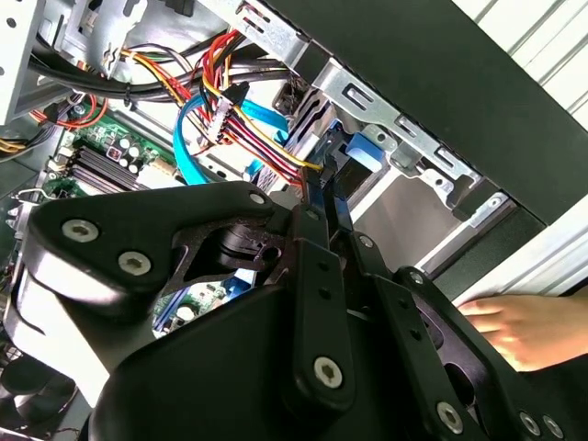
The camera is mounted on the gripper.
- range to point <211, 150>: 318 mm.
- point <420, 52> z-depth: 127 mm.
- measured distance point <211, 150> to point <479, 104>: 231 mm.
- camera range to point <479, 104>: 136 mm.
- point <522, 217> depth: 160 mm.
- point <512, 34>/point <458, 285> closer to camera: Point <458, 285>.
